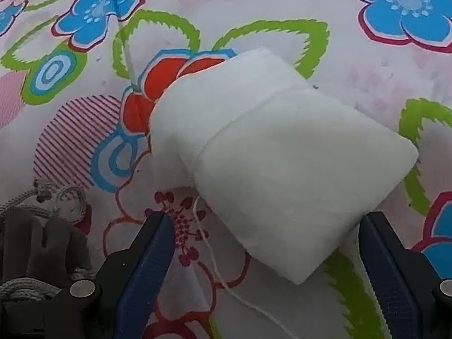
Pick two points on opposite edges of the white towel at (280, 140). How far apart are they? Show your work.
True size: about 6.2 cm
Edges: (222, 220), (317, 90)
Size in pixels = sqrt((317 - 222)^2 + (220 - 90)^2) = 161 px
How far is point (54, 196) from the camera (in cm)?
13.8
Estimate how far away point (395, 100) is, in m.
0.164
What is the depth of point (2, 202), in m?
0.147
